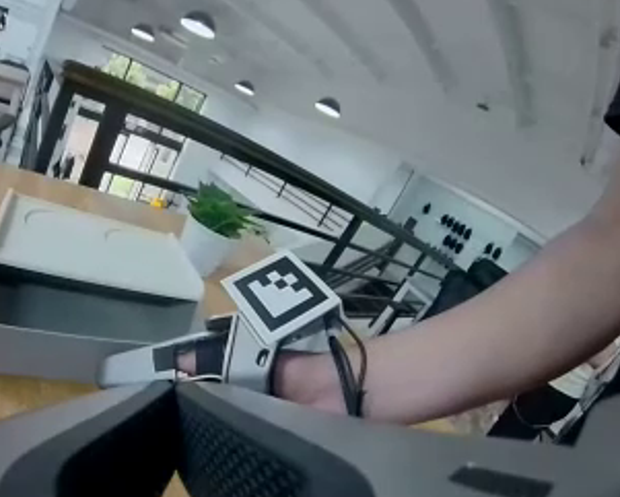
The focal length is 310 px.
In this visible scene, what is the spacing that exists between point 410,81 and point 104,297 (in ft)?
21.208

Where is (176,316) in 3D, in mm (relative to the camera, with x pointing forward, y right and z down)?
(343, -153, 84)

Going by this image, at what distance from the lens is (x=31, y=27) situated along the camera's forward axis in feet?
8.336

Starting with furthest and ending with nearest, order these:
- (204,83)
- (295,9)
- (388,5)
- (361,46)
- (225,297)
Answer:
1. (204,83)
2. (361,46)
3. (295,9)
4. (388,5)
5. (225,297)

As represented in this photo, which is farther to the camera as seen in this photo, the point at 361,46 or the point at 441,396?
the point at 361,46

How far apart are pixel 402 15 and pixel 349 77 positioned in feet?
7.512

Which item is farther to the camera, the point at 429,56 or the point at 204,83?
the point at 204,83

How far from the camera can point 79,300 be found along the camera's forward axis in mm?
272

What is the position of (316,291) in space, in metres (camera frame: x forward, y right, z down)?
(0.241, 0.005, 0.032)

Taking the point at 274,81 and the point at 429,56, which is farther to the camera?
the point at 274,81

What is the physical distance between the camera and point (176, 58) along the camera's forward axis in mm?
5253

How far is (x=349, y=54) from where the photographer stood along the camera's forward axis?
5301 millimetres

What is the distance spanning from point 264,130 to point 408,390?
706.6 centimetres

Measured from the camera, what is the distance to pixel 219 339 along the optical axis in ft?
0.715

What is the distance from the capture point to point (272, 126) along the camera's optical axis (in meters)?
6.736

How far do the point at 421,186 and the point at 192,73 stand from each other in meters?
5.611

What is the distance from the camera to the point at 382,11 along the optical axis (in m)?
4.008

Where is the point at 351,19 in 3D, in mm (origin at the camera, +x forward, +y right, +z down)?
(4359, 884, -3411)

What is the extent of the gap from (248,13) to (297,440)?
19.645 feet

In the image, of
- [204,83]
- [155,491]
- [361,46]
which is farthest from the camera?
[204,83]

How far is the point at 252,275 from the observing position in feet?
0.802

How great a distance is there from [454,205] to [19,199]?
786.2 centimetres

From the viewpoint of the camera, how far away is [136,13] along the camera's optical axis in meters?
4.193
